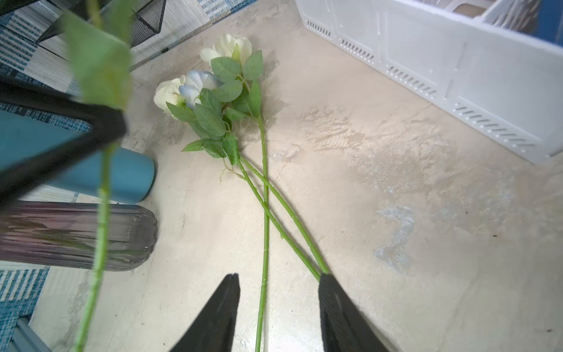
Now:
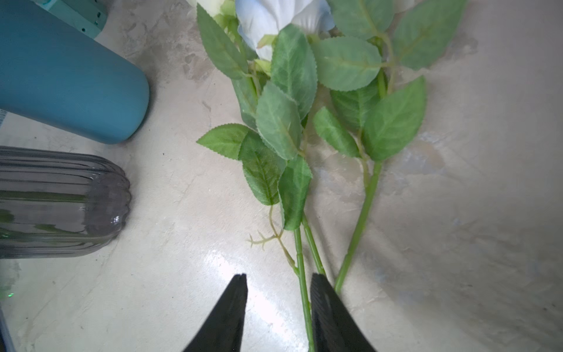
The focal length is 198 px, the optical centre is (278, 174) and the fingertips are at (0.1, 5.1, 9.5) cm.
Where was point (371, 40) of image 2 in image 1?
[236, 78]
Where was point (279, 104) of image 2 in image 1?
[204, 110]
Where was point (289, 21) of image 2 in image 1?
[202, 87]
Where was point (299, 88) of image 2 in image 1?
[214, 105]
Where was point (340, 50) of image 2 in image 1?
[225, 87]
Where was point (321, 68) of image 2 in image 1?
[221, 96]
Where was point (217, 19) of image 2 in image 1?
[177, 105]
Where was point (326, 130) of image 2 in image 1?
[232, 115]
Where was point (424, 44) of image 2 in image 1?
[254, 70]
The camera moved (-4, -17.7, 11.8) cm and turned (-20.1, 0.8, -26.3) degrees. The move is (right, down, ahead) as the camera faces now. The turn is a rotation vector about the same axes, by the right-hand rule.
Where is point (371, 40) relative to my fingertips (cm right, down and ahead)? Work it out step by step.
Same point in image 1: (236, 78)
Lens distortion: small, but non-square pixels can throw off triangulation
Depth by eye ≈ 13.7 cm
Right of the camera ≈ 6.5 cm
Down from the camera ≈ -8.7 cm
From the fingertips = (right, down, depth) − fingertips = (6.5, -8.7, 13.7) − (0.1, 5.1, 9.5) = (6.4, -13.8, 4.2) cm
Between the fingers? no
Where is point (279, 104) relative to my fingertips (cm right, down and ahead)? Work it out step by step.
Same point in image 1: (204, 110)
Lens distortion: small, but non-square pixels can throw off triangulation
Depth by eye ≈ 11.5 cm
Right of the camera ≈ 0.1 cm
Down from the camera ≈ -3.8 cm
From the fingertips = (right, down, depth) − fingertips = (0.1, -3.8, 11.5) − (0.1, 5.1, 9.5) = (0.0, -8.9, 2.0) cm
Between the fingers? no
